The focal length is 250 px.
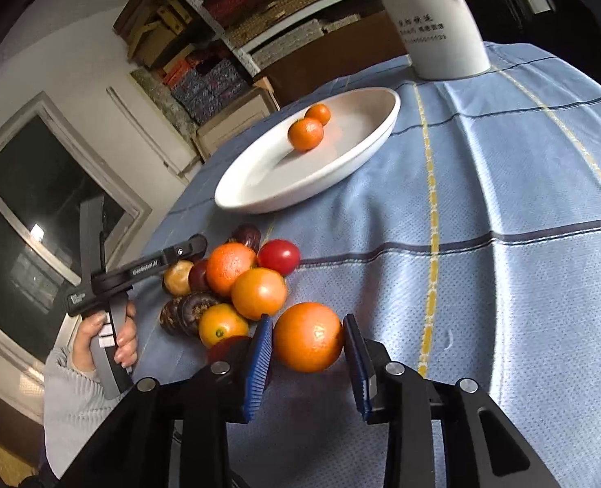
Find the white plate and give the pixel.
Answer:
(266, 192)

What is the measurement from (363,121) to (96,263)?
1.139 feet

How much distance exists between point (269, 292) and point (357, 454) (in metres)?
0.112

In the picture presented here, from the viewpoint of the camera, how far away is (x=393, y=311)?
126mm

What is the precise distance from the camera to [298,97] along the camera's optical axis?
1.135m

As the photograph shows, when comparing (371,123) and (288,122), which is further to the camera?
(288,122)

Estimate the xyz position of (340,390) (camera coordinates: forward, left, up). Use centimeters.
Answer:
(11.3, -2.0, -7.6)

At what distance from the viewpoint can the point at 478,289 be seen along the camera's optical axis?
0.104 meters

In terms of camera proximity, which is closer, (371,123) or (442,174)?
(442,174)

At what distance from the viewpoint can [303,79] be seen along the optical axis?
1.058 meters

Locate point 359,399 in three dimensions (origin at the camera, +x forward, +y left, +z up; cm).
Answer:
(6.9, -1.9, -5.1)

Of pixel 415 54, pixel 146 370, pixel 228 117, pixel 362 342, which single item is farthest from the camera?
pixel 228 117

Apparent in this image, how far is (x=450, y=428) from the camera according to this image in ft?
0.170

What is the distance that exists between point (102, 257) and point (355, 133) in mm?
312

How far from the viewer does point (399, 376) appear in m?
0.069

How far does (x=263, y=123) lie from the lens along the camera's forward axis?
64.4cm

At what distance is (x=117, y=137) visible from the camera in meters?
1.083

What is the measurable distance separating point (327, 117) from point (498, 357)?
0.358 meters

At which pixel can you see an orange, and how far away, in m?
[308, 337], 0.106 m
